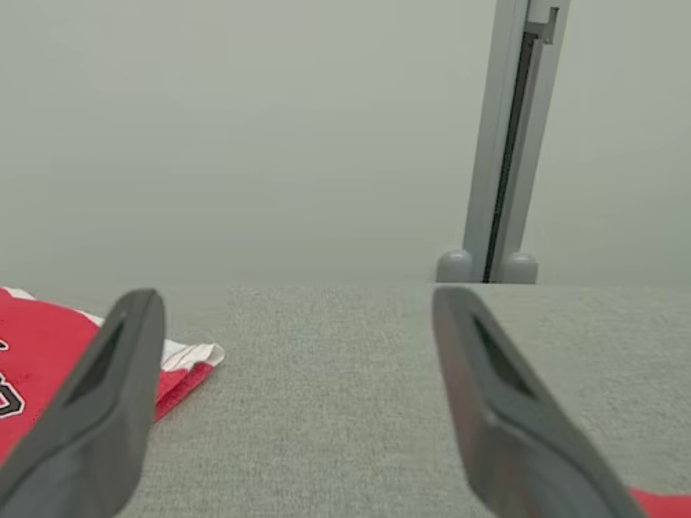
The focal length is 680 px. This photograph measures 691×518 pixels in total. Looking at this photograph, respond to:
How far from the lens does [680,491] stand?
0.271 meters

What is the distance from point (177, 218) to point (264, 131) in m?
0.140

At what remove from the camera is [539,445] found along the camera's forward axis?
0.252 feet

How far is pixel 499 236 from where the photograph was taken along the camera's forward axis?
0.791m

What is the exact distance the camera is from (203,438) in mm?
288

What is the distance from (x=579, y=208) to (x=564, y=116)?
0.361 feet

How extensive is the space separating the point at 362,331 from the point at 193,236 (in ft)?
1.374

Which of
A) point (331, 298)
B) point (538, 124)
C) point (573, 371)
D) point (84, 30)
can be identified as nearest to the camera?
point (573, 371)

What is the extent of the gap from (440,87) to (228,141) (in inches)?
8.95

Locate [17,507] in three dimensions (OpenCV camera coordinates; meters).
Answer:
(-0.032, 0.025, 0.065)

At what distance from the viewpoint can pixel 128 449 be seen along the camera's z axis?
83 mm

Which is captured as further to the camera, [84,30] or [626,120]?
[626,120]

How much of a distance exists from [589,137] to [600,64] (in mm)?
77

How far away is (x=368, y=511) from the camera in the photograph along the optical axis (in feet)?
0.839

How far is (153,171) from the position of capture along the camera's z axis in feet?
2.367

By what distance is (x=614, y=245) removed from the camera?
0.792 metres

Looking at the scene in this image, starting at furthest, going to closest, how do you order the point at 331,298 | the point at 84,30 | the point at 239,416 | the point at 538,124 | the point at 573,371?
the point at 538,124 > the point at 84,30 > the point at 331,298 > the point at 573,371 > the point at 239,416

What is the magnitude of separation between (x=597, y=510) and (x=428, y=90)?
0.666m

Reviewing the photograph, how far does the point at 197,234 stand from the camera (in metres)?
0.758

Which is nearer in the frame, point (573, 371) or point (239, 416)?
point (239, 416)

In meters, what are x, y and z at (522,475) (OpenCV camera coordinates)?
(0.019, 0.024, 0.075)

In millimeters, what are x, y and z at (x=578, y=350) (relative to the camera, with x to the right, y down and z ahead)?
(126, 50, 370)

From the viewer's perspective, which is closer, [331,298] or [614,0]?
[331,298]
